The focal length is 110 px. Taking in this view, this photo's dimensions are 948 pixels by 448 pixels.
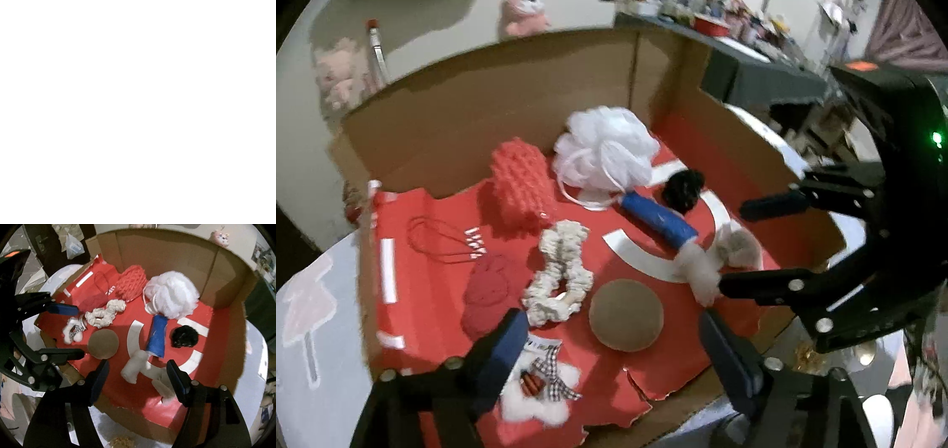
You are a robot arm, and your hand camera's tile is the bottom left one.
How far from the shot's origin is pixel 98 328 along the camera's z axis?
187 millimetres

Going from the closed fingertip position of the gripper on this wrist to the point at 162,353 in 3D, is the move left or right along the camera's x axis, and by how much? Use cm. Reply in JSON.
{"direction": "right", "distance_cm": 3.5}

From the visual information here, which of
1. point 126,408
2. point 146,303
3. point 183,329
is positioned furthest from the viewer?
point 146,303

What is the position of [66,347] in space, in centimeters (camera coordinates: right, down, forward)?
(-14.1, 2.7, 17.9)

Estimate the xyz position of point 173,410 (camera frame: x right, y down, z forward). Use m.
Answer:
(0.054, 0.114, 0.123)

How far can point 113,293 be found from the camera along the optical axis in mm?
237

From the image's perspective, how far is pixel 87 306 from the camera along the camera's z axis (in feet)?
0.62

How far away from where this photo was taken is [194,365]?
0.491 feet

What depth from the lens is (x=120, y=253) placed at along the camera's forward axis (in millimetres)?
207

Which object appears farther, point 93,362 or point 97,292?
point 97,292

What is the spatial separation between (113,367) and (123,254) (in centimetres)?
25.2

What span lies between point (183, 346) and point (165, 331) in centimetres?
4.0

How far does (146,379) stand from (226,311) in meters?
0.21

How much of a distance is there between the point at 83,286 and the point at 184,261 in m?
0.24

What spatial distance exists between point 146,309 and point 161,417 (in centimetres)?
19.3

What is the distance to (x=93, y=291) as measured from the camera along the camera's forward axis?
238 mm

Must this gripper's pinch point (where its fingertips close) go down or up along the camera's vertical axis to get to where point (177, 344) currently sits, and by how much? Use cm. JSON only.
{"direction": "up", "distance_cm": 2.1}

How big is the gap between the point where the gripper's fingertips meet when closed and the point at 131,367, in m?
0.01

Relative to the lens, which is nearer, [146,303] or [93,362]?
[93,362]

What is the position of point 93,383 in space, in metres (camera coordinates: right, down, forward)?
(-0.035, 0.040, 0.073)

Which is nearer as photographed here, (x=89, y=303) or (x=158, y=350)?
(x=158, y=350)

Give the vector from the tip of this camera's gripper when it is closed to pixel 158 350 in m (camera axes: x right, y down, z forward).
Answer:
(0.029, -0.013, 0.022)

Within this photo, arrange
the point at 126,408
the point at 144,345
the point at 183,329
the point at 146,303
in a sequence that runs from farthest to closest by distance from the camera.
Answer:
the point at 146,303
the point at 144,345
the point at 183,329
the point at 126,408

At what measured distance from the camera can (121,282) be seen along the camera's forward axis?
0.601 ft

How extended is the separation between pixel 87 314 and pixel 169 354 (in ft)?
0.52

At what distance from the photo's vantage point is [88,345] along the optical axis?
0.554 feet

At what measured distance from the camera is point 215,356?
0.14 metres
